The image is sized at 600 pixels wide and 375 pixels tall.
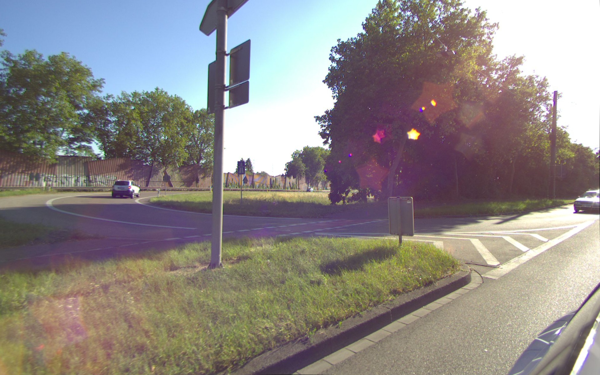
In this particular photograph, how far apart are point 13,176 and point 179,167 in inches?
1019

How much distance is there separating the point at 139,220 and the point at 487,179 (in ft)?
117

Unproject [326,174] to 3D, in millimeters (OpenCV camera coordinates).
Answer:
(3675, -1130, 36975)

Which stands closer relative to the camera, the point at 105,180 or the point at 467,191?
the point at 467,191

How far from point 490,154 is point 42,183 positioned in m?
51.8

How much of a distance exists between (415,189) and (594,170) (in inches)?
2054

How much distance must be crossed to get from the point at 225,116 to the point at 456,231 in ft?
29.5

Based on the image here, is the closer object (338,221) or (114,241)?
(114,241)

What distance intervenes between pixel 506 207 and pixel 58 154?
1901 inches

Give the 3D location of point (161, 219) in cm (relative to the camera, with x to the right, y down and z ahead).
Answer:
(-590, 149, 1362)

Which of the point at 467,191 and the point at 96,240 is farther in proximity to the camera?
the point at 467,191

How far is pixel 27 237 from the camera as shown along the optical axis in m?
7.88

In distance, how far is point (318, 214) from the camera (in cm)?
1728

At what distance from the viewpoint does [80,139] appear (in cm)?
4416

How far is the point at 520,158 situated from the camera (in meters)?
41.0

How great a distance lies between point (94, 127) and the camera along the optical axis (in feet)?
152

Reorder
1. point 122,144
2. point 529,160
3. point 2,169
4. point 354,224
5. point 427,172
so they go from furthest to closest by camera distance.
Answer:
point 122,144, point 529,160, point 2,169, point 427,172, point 354,224

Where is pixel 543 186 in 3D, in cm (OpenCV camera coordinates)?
(3472, 32, 4353)

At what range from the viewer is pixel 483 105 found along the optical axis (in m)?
25.8

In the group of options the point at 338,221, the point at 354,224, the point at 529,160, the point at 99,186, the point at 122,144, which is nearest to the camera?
the point at 354,224

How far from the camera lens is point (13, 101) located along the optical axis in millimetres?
36207

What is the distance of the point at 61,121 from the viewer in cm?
3868

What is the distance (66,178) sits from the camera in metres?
40.6
